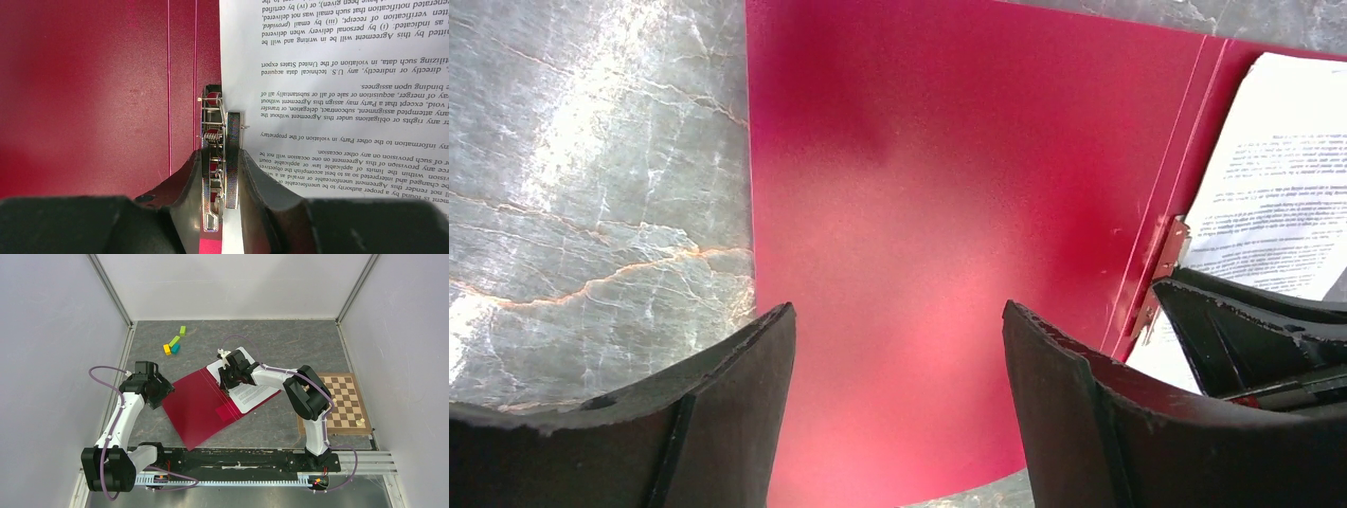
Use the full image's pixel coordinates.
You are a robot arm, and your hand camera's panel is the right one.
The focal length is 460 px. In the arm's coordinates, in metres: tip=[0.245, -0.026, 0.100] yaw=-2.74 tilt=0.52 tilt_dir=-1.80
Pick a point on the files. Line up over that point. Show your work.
Files: at (1275, 212)
Where the gripper would land: (843, 215)
Offset right in the image ~ 0.323 m
Offset up in the image ~ -0.040 m
Image right, in the arm's axes = (cos(yaw), sin(yaw)) = (cos(-2.74), sin(-2.74)) = (-0.920, -0.391)
Image up, in the arm's axes = (-sin(yaw), cos(yaw)) = (0.391, -0.920)
Move = offset right * image right + offset up * image up = 0.323 * (-0.920, -0.391) + (-0.040) * (0.391, -0.920) = (-0.313, -0.089) m
New position = tip + move = (0.245, -0.026) + (-0.313, -0.089) = (-0.068, -0.115) m
Distance to move = sqrt((-0.313)**2 + (-0.089)**2) = 0.325 m
Lined up to begin with (within 0.02 m)? 0.325 >= 0.02, so no
